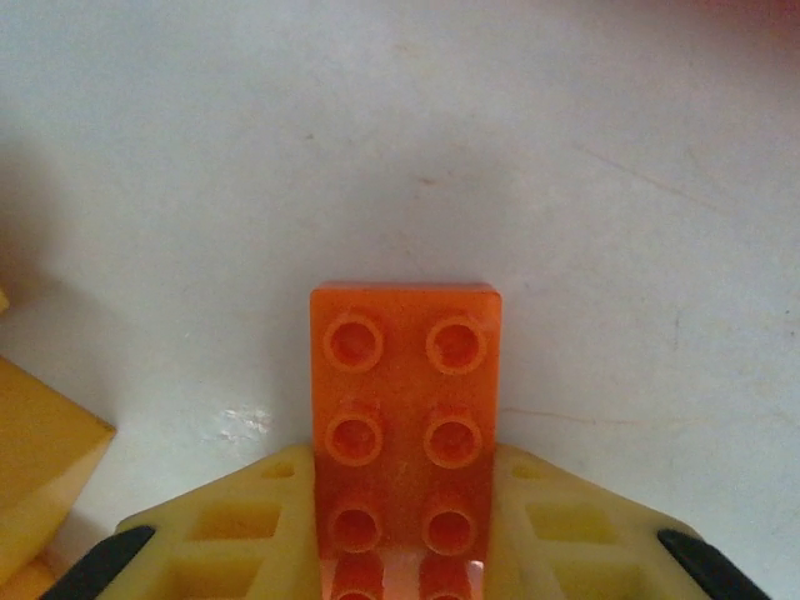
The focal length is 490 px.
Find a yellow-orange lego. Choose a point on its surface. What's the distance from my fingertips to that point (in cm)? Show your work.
Where the fingertips would meet: at (404, 475), depth ~ 9.4 cm
Yellow-orange lego: at (404, 356), depth ~ 7.8 cm
Ahead = object depth - fingertip depth = 7.8 - 9.4 = -1.6 cm
Right of the fingertips ~ 0.0 cm
Down from the fingertips ~ -2.5 cm
Straight-line distance = sqrt(ahead**2 + right**2 + down**2) = sqrt((-1.6)**2 + 0.0**2 + (-2.5)**2) = 3.0 cm
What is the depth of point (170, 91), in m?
0.09
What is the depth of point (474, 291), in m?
0.08
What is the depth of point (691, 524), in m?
0.10
